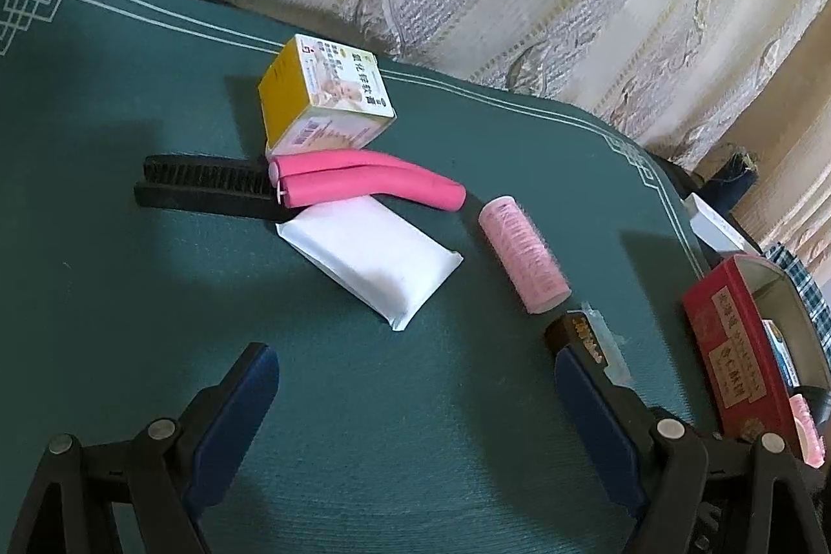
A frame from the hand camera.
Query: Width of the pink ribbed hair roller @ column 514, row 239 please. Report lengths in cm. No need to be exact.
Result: 3
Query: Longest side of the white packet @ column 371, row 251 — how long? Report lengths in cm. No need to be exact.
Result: 7
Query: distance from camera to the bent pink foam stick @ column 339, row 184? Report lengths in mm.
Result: 191
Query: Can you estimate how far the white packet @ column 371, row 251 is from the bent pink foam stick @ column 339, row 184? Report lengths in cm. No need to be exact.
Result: 4
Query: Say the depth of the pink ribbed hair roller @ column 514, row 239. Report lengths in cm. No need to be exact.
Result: 22
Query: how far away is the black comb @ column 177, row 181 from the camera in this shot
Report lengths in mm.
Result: 173
